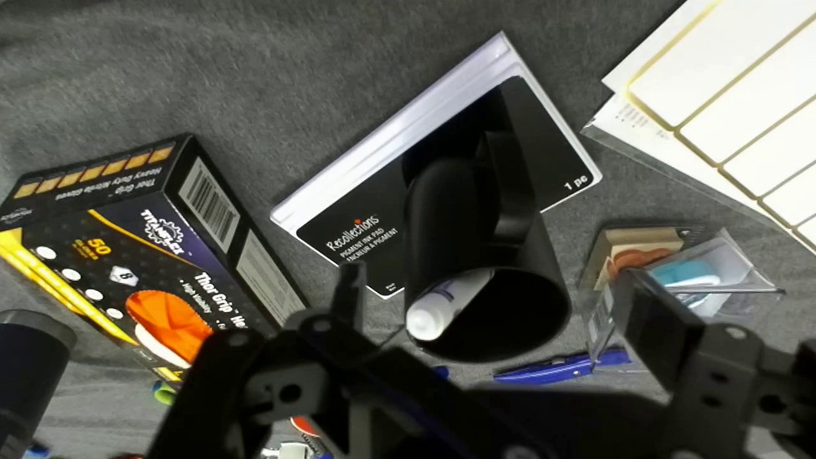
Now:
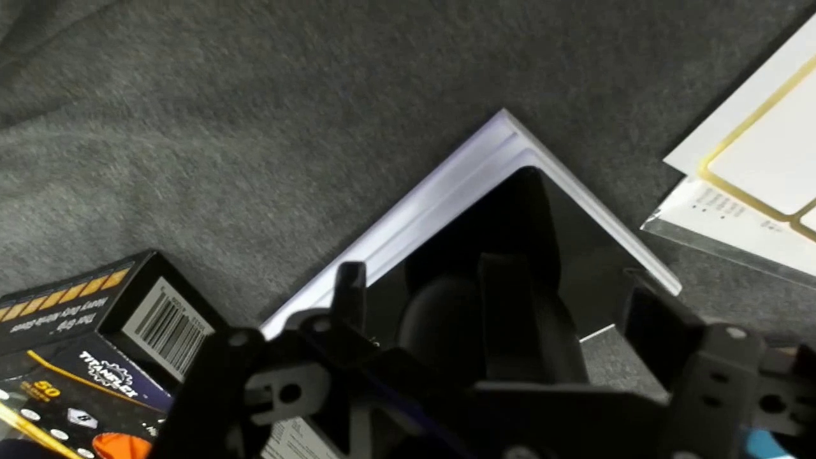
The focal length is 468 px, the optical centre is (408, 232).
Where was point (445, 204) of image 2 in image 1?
[449, 103]
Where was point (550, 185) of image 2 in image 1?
[528, 92]
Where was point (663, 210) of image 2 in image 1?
[596, 119]
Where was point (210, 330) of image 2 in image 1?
[233, 209]
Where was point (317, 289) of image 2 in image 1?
[335, 172]
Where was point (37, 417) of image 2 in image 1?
[77, 277]
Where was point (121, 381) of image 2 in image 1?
[172, 239]
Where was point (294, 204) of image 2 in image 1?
[325, 98]
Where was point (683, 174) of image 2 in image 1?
[613, 92]
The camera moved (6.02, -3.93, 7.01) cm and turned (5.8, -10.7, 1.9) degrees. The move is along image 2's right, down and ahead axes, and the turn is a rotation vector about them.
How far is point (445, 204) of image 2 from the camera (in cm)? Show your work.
Match in image 1: (449, 103)
Lens distortion: small
Without the rotation = (449, 103) rotated by (-5.8, 10.7, -1.9) degrees = (534, 147)
Shift in x = 534 − 445 = 89 px
Pixels from centre = 534 − 408 = 126 px
Depth = (focal length × move right − pixels from centre × move ahead) / shift = (468 × 6.02 − 126 × 7.01) / 89 = (2817.36 − 883.26) / 89 = 1934.1 / 89 = 21.7 cm
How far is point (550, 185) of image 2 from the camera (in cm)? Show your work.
Match in image 1: (528, 92)
Lens distortion: small
Without the rotation = (528, 92) rotated by (-5.8, 10.7, -1.9) degrees = (618, 129)
Shift in x = 618 − 550 = 68 px
Pixels from centre = 618 − 408 = 210 px
Depth = (focal length × move right − pixels from centre × move ahead) / shift = (468 × 6.02 − 210 × 7.01) / 68 = (2817.36 − 1472.1) / 68 = 1345.26 / 68 = 19.8 cm
